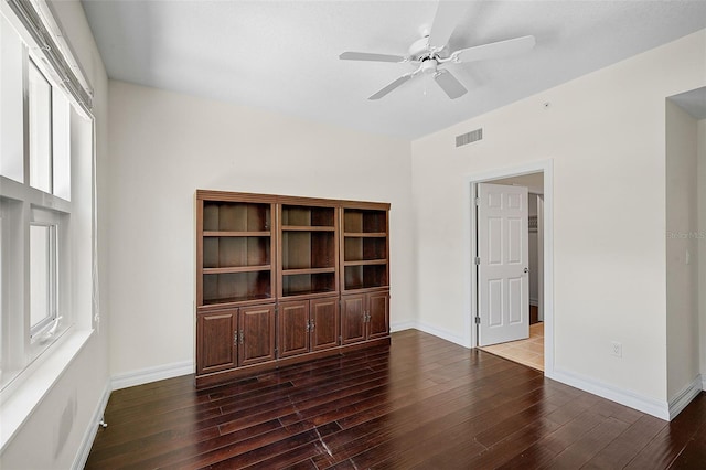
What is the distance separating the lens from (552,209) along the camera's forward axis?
3.16m

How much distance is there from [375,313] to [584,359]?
2104 millimetres

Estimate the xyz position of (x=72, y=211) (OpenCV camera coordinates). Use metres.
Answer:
(-1.80, -0.15, 2.08)

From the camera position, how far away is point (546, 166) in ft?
10.5

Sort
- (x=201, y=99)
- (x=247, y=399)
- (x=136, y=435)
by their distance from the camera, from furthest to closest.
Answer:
(x=201, y=99)
(x=247, y=399)
(x=136, y=435)

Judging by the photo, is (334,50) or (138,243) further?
(138,243)

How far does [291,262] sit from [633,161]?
131 inches

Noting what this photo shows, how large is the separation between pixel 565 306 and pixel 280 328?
9.08ft

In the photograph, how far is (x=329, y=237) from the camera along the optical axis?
3.83 meters

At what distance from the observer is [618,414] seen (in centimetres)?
251

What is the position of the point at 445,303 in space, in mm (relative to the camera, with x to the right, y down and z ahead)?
(1228, 919, 4332)

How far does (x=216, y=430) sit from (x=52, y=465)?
3.14ft

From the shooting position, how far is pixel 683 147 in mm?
2668

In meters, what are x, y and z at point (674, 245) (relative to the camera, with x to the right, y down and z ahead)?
(2.52, 0.08, 2.55)

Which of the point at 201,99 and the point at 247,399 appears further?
the point at 201,99

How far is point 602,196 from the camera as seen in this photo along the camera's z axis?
2.79 metres

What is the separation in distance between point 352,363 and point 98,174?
283 cm

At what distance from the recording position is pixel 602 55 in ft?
8.48

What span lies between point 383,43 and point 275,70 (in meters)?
0.98

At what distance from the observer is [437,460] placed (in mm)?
1981

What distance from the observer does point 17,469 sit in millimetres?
1147

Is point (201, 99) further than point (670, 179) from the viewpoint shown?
Yes

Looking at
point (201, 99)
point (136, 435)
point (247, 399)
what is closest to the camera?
point (136, 435)
